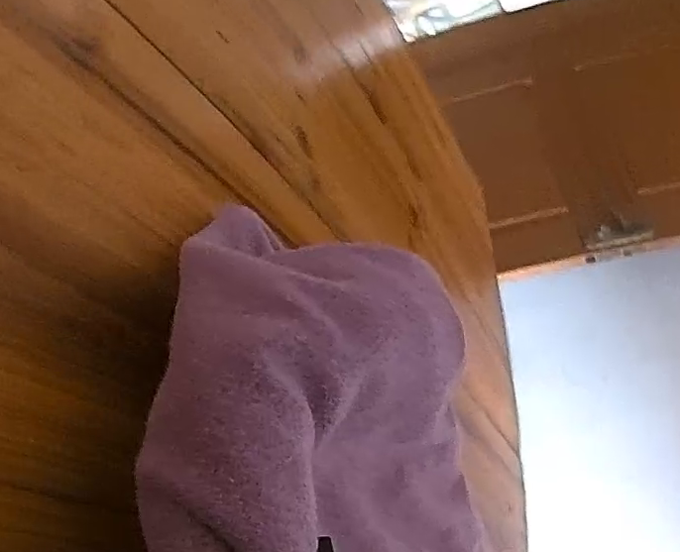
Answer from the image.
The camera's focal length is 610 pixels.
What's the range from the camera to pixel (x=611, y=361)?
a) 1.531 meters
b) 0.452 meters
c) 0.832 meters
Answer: a
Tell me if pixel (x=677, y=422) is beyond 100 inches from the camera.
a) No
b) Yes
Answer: a
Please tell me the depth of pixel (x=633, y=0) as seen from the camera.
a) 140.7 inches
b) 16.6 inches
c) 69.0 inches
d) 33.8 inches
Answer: c
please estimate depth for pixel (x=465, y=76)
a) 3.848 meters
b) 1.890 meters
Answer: b
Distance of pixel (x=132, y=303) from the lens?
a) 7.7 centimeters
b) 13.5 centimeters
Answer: b
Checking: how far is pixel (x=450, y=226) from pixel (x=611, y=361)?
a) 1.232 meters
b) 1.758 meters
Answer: a
